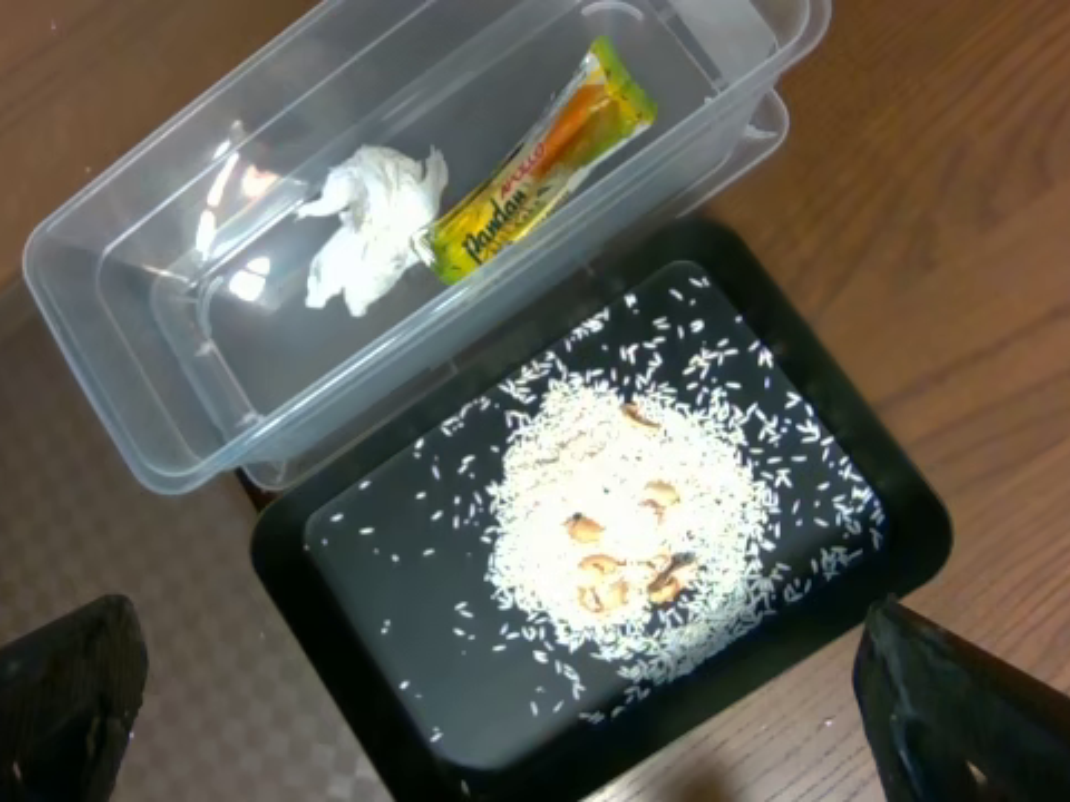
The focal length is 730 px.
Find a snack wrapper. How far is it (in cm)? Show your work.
Position in the image: (531, 168)
Endpoints: (449, 282), (630, 74)
Size in the image = √((630 - 449)² + (282 - 74)²) = 276 px
True size ≈ 13.4 cm
Distance from the camera = focal length × true size / size in the image = 730 × 13.4 / 276 = 35.4 cm
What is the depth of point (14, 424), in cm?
41.3
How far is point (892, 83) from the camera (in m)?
0.346
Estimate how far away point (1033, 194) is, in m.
0.333
